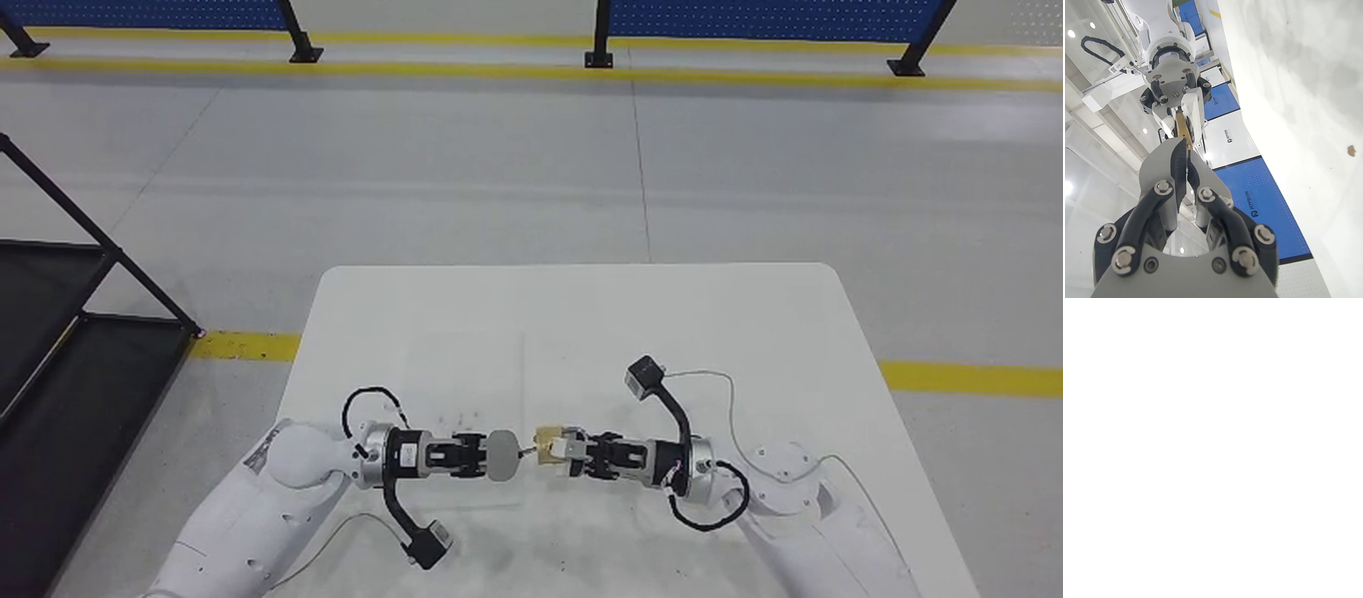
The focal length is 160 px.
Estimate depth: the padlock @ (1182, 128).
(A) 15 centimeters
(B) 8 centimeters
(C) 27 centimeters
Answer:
(A) 15 centimeters
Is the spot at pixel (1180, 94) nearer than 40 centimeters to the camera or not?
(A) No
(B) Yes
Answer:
(B) Yes
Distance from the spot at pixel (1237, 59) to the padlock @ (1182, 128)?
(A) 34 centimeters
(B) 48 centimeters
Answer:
(B) 48 centimeters
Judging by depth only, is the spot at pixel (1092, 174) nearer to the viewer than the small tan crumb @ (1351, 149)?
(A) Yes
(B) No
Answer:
(B) No
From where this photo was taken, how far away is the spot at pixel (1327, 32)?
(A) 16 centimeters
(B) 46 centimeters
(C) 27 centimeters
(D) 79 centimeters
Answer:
(A) 16 centimeters
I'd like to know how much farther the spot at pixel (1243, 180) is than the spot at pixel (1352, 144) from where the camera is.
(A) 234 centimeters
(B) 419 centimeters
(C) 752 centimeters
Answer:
(A) 234 centimeters
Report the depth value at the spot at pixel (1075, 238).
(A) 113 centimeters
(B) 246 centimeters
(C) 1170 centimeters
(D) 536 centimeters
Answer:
(B) 246 centimeters
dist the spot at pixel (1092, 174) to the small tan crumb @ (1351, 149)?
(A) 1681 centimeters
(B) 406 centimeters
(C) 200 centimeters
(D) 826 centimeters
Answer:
(B) 406 centimeters
